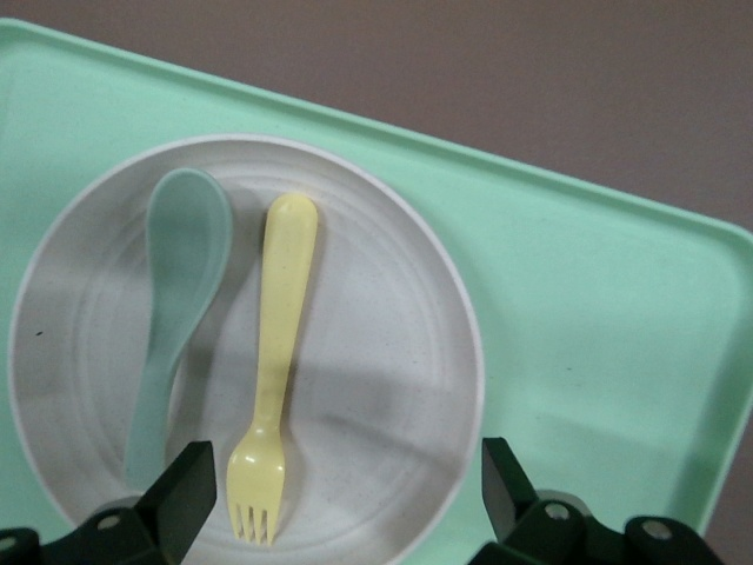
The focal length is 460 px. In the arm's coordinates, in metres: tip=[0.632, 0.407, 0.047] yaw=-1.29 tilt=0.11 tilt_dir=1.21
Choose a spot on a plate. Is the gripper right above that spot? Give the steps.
Plate: pixel (385, 405)
Spot straight below the gripper: (363, 411)
Error right in the picture ~ 0.009 m
Error up in the picture ~ 0.003 m
Picture right, in the arm's axes = (cos(yaw), sin(yaw)) = (cos(-1.29), sin(-1.29)) = (0.277, -0.961)
Picture up, in the arm's axes = (-sin(yaw), cos(yaw)) = (0.961, 0.277)
Move = error right * picture right + error up * picture up = 0.009 * (0.277, -0.961) + 0.003 * (0.961, 0.277) = (0.005, -0.008) m
Target = tip + move = (0.632, 0.407) + (0.005, -0.008) = (0.637, 0.399) m
Distance to move = sqrt(0.005**2 + (-0.008)**2) = 0.009 m
Lined up (within 0.02 m)? 0.009 < 0.02, so yes
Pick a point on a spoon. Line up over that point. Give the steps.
Spoon: pixel (190, 217)
Spot straight below the gripper: (363, 411)
Error right in the picture ~ -0.068 m
Error up in the picture ~ 0.087 m
Picture right, in the arm's axes = (cos(yaw), sin(yaw)) = (cos(-1.29), sin(-1.29)) = (0.277, -0.961)
Picture up, in the arm's axes = (-sin(yaw), cos(yaw)) = (0.961, 0.277)
Move = error right * picture right + error up * picture up = -0.068 * (0.277, -0.961) + 0.087 * (0.961, 0.277) = (0.065, 0.089) m
Target = tip + move = (0.632, 0.407) + (0.065, 0.089) = (0.697, 0.496) m
Distance to move = sqrt(0.065**2 + 0.089**2) = 0.110 m
Lined up already (within 0.02 m)? 0.110 >= 0.02, so no
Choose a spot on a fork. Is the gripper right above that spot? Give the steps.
Fork: pixel (257, 459)
Spot straight below the gripper: (363, 411)
Error right in the picture ~ -0.047 m
Error up in the picture ~ -0.019 m
Picture right, in the arm's axes = (cos(yaw), sin(yaw)) = (cos(-1.29), sin(-1.29)) = (0.277, -0.961)
Picture up, in the arm's axes = (-sin(yaw), cos(yaw)) = (0.961, 0.277)
Move = error right * picture right + error up * picture up = -0.047 * (0.277, -0.961) + (-0.019) * (0.961, 0.277) = (-0.031, 0.040) m
Target = tip + move = (0.632, 0.407) + (-0.031, 0.040) = (0.601, 0.447) m
Distance to move = sqrt((-0.031)**2 + 0.040**2) = 0.051 m
Lined up (within 0.02 m)? 0.051 >= 0.02, so no
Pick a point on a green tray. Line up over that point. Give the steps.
Green tray: pixel (610, 297)
Spot straight below the gripper: (363, 411)
Error right in the picture ~ 0.107 m
Error up in the picture ~ 0.051 m
Picture right, in the arm's axes = (cos(yaw), sin(yaw)) = (cos(-1.29), sin(-1.29)) = (0.277, -0.961)
Picture up, in the arm's axes = (-sin(yaw), cos(yaw)) = (0.961, 0.277)
Move = error right * picture right + error up * picture up = 0.107 * (0.277, -0.961) + 0.051 * (0.961, 0.277) = (0.079, -0.089) m
Target = tip + move = (0.632, 0.407) + (0.079, -0.089) = (0.711, 0.318) m
Distance to move = sqrt(0.079**2 + (-0.089)**2) = 0.119 m
Lined up already (within 0.02 m)? 0.119 >= 0.02, so no
